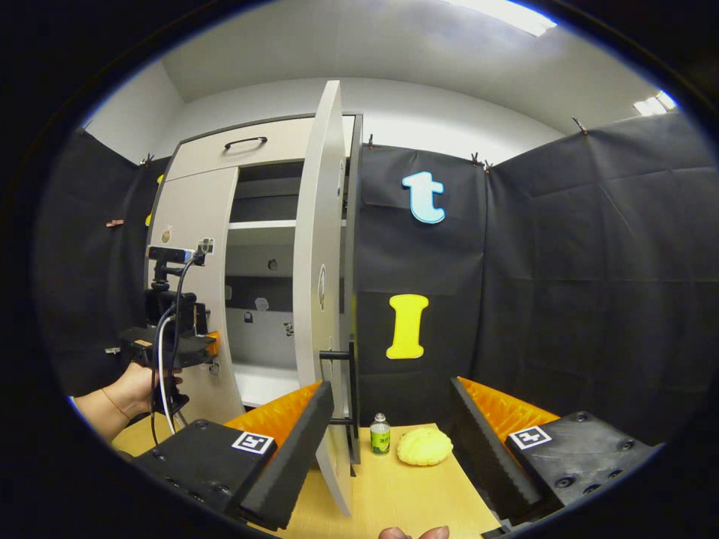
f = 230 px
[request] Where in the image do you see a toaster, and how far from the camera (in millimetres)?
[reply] Toaster not visible.
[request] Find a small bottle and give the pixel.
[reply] 380,436
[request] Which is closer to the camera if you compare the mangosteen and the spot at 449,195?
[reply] Not found.
